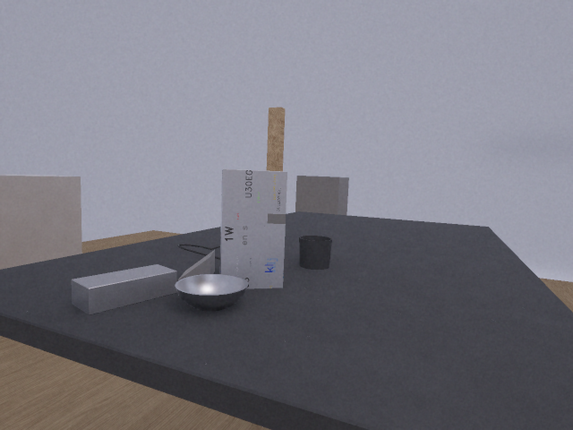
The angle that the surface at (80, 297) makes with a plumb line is 0°.
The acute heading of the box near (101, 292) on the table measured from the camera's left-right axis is 50°.
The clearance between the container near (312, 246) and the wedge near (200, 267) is 0.17 m.
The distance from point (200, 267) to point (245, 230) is 0.11 m.
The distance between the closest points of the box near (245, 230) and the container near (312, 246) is 0.09 m.
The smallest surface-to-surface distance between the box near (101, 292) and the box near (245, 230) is 0.07 m.
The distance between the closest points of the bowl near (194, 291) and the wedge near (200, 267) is 0.07 m.
